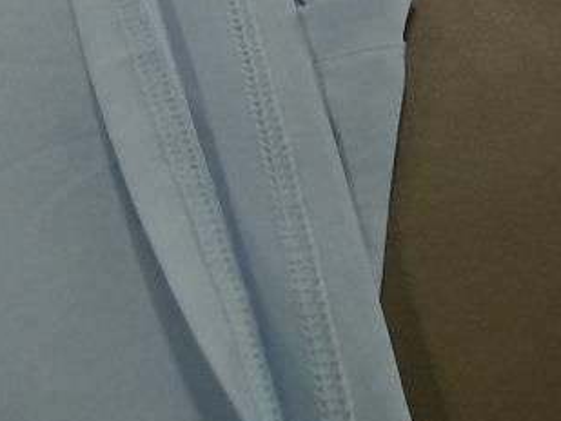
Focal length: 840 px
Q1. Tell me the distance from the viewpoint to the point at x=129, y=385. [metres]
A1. 0.199m

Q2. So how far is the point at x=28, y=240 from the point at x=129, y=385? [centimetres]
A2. 4.9cm

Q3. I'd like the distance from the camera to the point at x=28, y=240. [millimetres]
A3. 220mm

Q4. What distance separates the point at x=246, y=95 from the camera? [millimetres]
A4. 222mm

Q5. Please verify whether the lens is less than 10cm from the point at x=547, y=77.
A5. no

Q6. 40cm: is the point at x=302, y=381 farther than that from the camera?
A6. no

